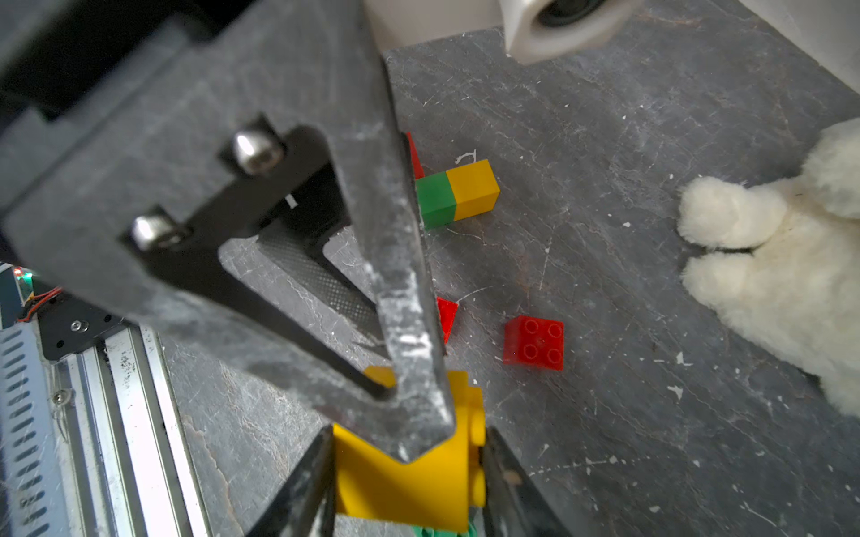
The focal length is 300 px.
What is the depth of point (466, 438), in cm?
8.1
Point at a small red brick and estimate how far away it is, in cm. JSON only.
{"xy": [533, 336], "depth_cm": 21.1}
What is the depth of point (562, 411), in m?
0.23
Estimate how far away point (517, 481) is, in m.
0.07
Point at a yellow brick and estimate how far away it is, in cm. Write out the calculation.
Position in the image: (473, 180)
Endpoints: (454, 194), (496, 182)
Apparent size = √((496 − 454)² + (194 − 182)²) = 44 px
True size ≈ 3.7 cm
Depth = focal length × true size / apparent size = 300 × 3.7 / 44 = 25.2 cm
